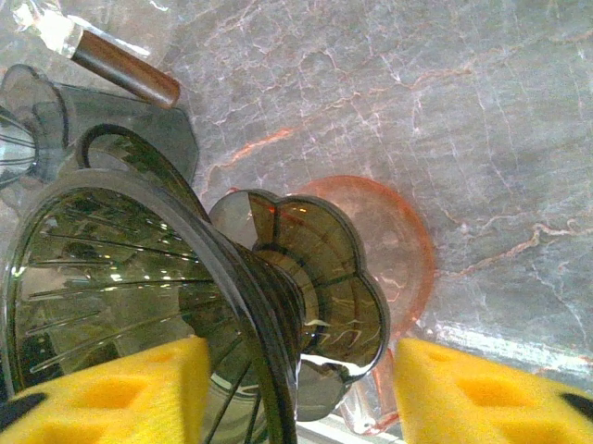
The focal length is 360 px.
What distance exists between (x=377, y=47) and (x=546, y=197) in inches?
4.76

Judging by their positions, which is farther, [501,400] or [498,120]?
[498,120]

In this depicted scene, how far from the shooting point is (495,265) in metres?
0.190

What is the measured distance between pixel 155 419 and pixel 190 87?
266 mm

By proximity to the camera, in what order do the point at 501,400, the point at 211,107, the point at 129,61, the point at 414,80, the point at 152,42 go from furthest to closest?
the point at 152,42, the point at 211,107, the point at 129,61, the point at 414,80, the point at 501,400

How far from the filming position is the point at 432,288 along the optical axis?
20.7 cm

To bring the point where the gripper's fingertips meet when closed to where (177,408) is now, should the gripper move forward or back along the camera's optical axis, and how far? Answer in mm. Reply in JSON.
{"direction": "back", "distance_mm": 22}

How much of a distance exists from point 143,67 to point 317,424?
26.7 cm

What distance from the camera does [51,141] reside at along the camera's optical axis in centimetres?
20.3

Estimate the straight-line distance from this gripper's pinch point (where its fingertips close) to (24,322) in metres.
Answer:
0.089

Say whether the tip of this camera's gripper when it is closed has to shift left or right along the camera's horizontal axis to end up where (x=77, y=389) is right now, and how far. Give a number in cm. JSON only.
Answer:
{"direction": "left", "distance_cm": 4.1}

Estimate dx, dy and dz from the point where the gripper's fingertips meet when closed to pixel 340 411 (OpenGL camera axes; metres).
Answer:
(0.027, -0.096, -0.151)

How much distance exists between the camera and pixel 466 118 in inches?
7.45

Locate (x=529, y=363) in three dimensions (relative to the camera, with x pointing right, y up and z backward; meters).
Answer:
(0.119, -0.075, -0.187)

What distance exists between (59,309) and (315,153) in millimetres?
164

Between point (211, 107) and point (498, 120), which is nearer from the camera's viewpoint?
point (498, 120)

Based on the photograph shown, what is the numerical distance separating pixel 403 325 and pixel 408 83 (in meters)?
0.141

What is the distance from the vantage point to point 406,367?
0.085 m

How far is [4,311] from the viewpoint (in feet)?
0.357

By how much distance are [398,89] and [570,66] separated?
79 millimetres

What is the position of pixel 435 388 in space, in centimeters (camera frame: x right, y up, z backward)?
(2.6, -3.2, -6.8)

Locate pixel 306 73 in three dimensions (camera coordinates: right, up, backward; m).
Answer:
(0.004, 0.093, -0.232)

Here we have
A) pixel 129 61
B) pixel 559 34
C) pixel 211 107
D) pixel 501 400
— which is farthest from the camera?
pixel 211 107

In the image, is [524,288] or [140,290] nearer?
[140,290]

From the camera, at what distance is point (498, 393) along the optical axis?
0.071 m

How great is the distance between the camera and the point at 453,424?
61mm

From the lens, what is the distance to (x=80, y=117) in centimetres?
20.3
